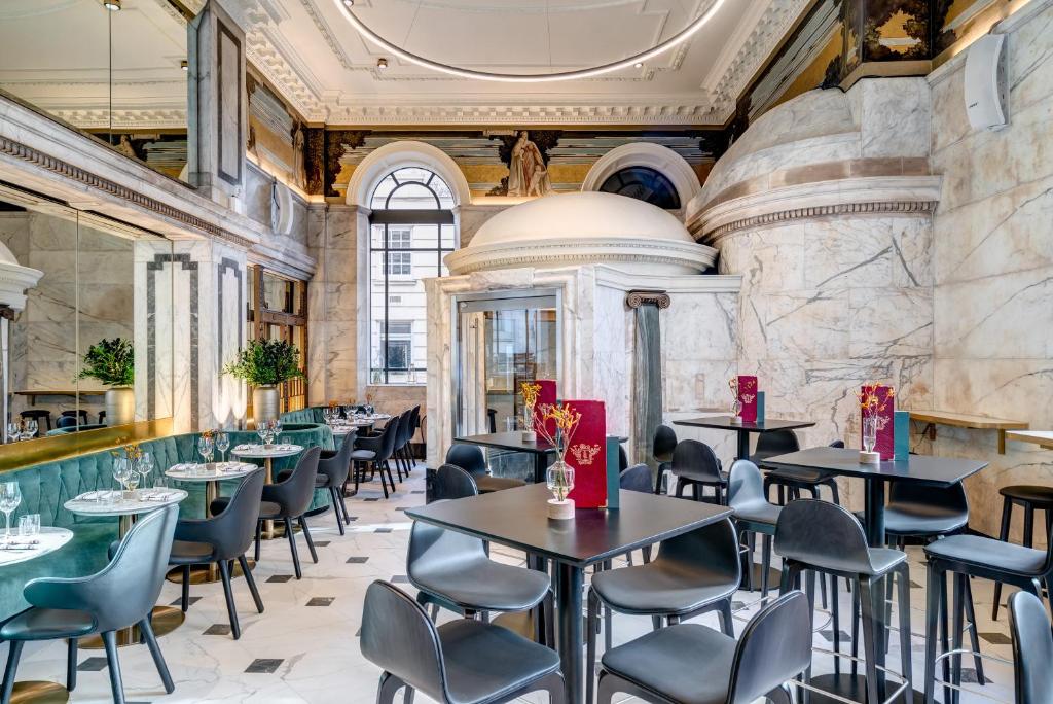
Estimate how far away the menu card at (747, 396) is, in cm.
503.1
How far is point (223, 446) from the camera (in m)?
4.844
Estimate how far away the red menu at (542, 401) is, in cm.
408.6
